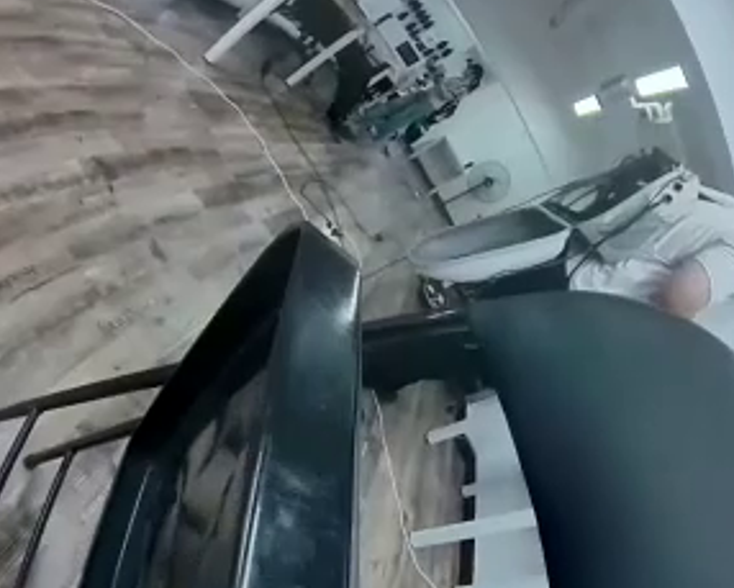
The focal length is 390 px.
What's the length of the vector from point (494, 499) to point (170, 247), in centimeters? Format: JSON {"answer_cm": 222.3}
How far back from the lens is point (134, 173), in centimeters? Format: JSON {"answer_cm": 119.3}
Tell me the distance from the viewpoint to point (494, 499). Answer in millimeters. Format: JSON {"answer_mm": 2122}
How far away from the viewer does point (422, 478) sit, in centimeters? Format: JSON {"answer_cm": 189.4}
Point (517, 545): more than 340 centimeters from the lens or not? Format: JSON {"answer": false}
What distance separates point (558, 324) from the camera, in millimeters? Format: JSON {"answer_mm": 294}
